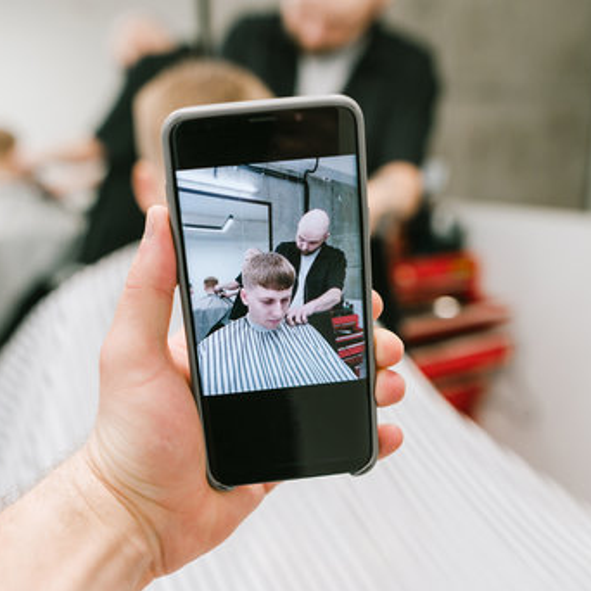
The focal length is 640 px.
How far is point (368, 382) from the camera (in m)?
0.292
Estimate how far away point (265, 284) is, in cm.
26.7
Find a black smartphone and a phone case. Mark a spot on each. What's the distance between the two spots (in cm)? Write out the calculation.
Black smartphone: pixel (277, 285), depth ≈ 26.7 cm
Phone case: pixel (180, 241), depth ≈ 26.8 cm
Difference across the image ≈ 4.4 cm
Depth difference = 26.8 - 26.7 = 0.1 cm
Straight-line distance = sqrt(difference across the image^2 + depth difference^2) = sqrt(4.4^2 + 0.1^2) = 4.4 cm
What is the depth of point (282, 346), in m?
0.278
